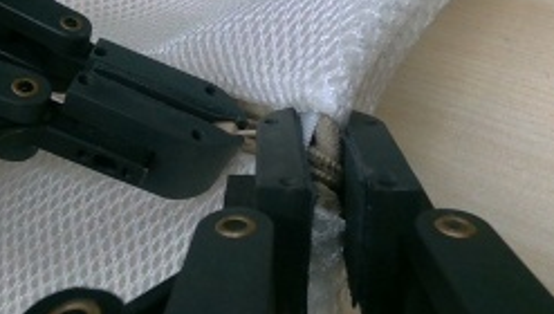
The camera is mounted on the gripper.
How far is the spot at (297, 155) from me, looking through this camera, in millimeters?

Close to 85 mm.

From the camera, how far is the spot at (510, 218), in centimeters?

Roughly 14.3 cm from the viewpoint.

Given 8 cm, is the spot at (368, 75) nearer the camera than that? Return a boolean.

false

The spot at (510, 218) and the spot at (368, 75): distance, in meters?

Around 0.066 m, point to point.

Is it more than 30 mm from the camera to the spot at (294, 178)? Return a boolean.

true

